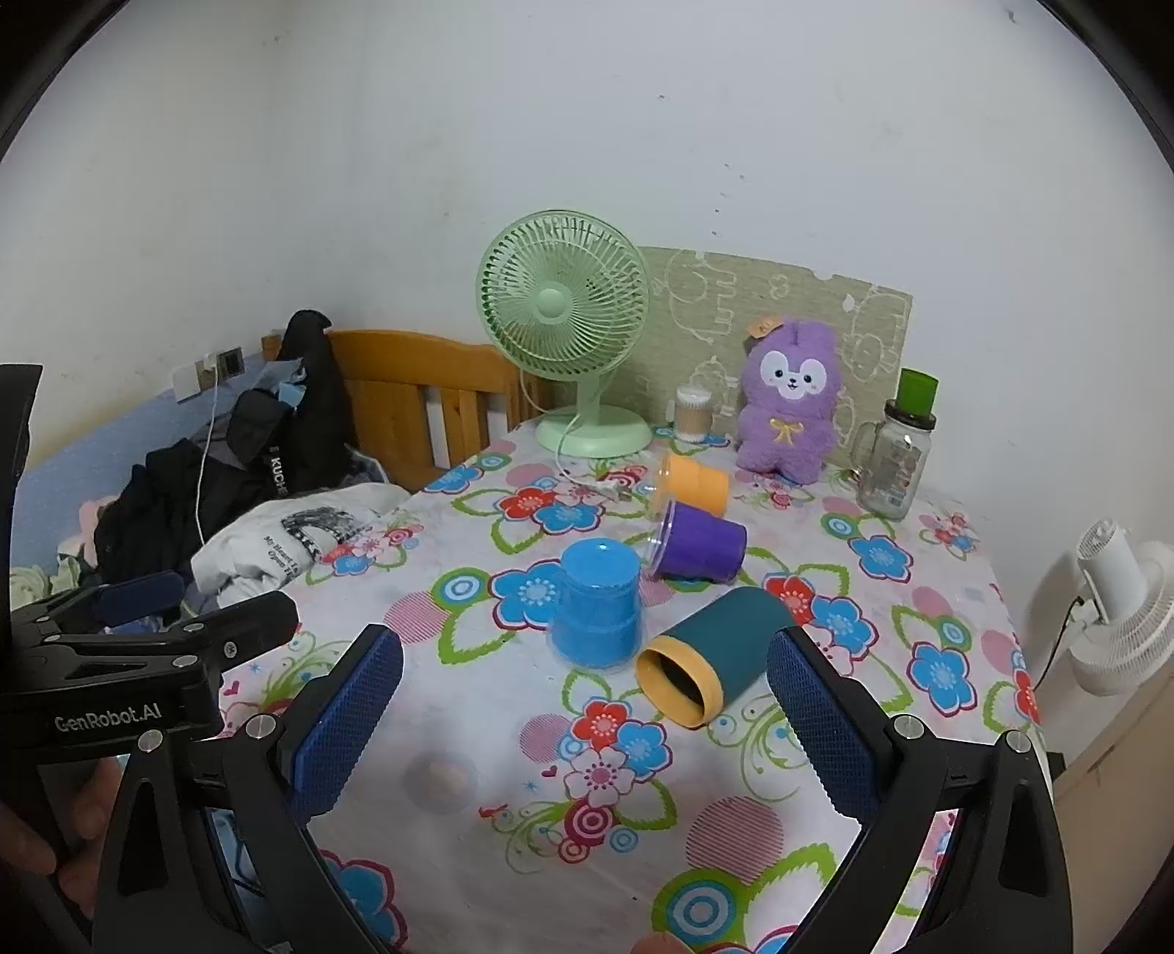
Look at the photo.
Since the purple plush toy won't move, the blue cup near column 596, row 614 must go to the right in the image to meet it.
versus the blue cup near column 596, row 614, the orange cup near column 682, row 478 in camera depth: farther
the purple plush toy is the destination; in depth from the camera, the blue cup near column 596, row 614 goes farther
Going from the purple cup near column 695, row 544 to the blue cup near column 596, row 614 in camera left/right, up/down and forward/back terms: 82 mm left, 37 mm down and 75 mm back.
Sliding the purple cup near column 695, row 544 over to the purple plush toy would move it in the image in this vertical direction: up.
